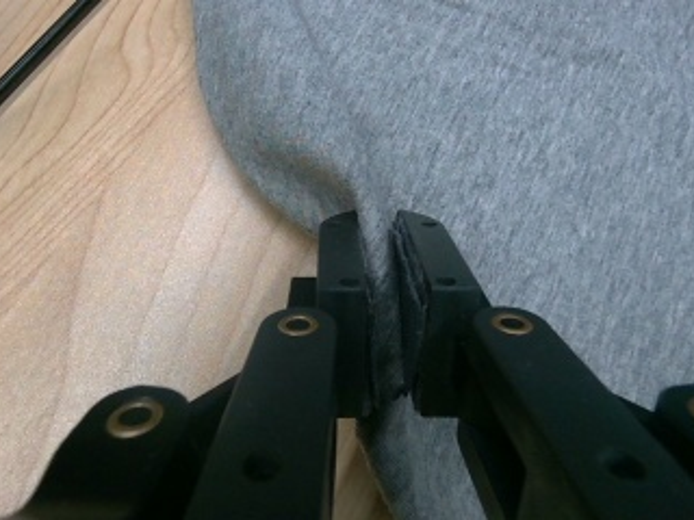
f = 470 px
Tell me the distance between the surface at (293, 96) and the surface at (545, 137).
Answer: ~6.0 centimetres.
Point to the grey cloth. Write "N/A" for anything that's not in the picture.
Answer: (588, 141)
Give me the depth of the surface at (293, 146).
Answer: ~10.2 centimetres.
